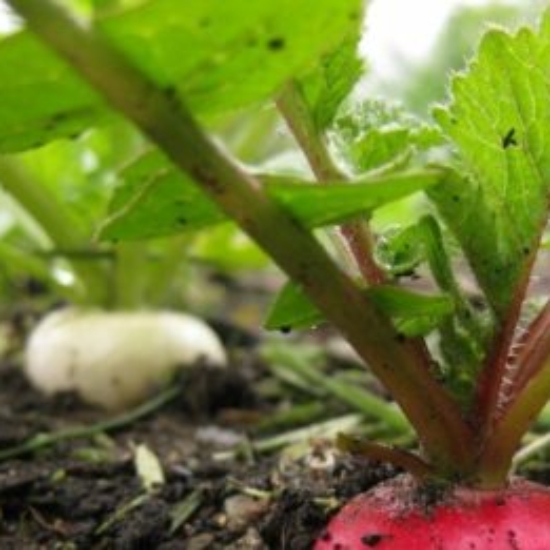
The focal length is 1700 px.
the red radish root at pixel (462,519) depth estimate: 160mm
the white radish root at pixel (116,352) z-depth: 244mm
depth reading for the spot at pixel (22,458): 214mm
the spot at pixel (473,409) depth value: 168mm
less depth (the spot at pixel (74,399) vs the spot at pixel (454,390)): the spot at pixel (454,390)
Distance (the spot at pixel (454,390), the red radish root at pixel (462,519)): 15mm
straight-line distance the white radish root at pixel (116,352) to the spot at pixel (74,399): 9mm
